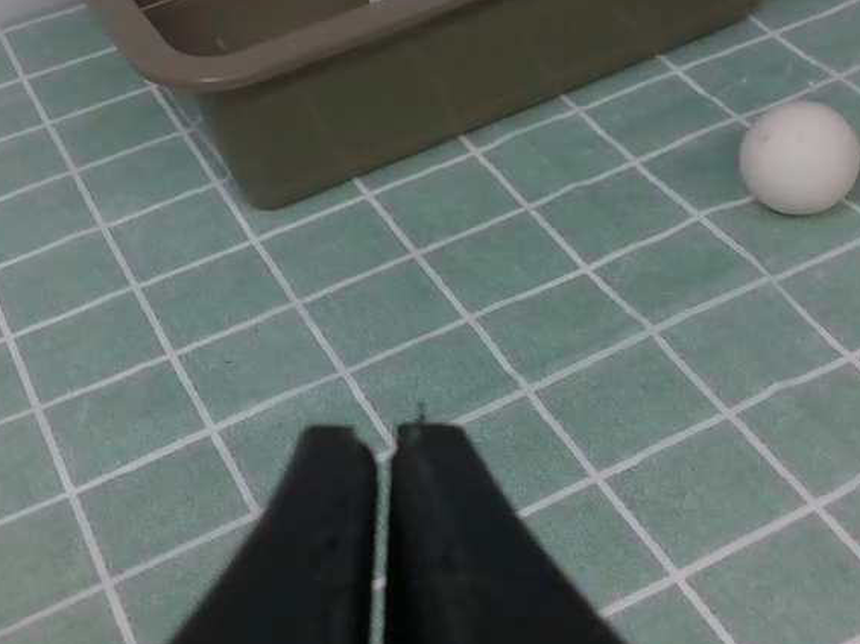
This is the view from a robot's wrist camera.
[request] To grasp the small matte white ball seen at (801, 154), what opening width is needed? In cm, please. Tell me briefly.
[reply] About 4.1 centimetres, judging by the image.
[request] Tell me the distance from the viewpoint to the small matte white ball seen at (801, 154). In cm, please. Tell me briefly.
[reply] 47.6 centimetres from the camera.
